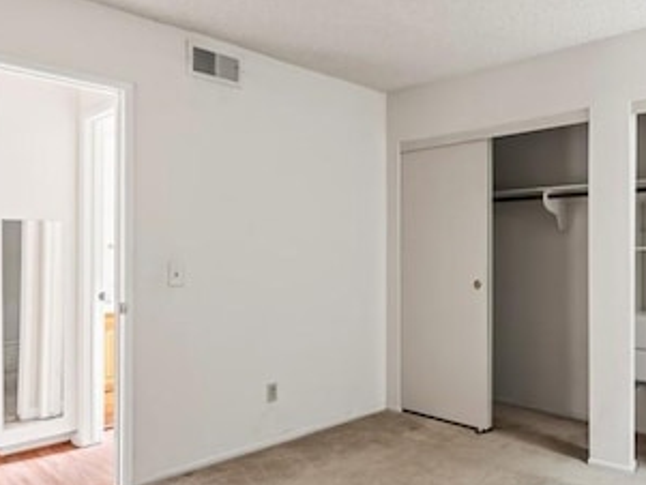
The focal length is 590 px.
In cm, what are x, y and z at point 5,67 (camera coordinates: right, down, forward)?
(-141, -79, 297)

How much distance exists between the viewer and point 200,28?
3481 mm

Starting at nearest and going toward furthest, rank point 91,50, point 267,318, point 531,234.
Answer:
point 91,50, point 267,318, point 531,234

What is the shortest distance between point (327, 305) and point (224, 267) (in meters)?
0.89

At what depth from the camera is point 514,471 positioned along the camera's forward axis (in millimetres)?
3208

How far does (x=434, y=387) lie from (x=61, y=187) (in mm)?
2972

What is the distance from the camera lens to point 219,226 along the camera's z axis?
3.66m

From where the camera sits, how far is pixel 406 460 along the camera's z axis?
346 centimetres

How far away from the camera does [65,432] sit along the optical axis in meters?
4.34

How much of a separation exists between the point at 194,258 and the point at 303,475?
136 centimetres

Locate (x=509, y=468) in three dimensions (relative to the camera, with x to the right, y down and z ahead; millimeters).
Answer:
(1073, 1293, 3244)

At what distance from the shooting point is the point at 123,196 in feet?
10.9

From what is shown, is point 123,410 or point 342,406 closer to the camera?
point 123,410

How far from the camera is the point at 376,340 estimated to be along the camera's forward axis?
4.58m

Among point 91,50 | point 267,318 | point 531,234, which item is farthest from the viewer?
point 531,234

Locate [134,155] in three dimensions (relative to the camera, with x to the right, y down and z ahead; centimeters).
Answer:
(-96, -46, 333)

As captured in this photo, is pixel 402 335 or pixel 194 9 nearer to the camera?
pixel 194 9

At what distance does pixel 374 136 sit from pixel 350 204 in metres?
0.59

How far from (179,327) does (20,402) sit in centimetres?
150

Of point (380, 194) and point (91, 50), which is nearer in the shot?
point (91, 50)

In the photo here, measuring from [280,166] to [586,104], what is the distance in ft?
6.41

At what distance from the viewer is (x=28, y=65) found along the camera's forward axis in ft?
9.86

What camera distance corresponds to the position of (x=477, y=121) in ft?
12.9
